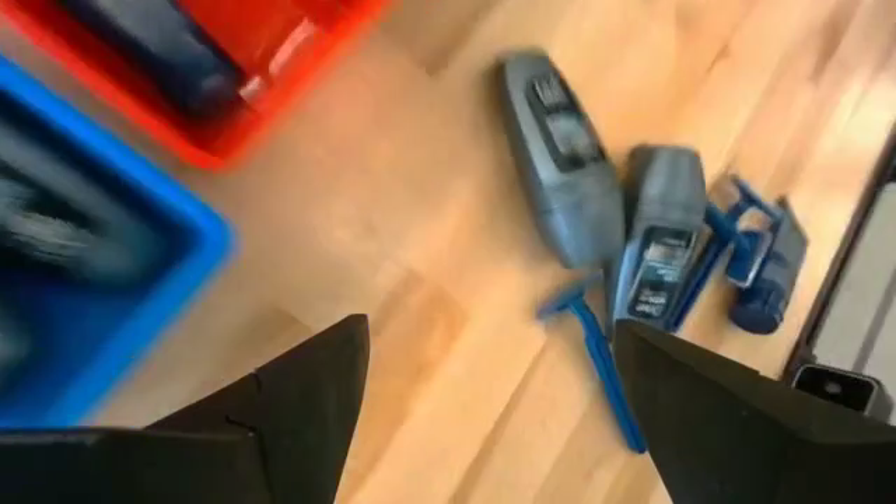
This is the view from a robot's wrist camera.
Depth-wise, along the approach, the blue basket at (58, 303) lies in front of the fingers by 4cm.
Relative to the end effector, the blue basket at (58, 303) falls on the left.
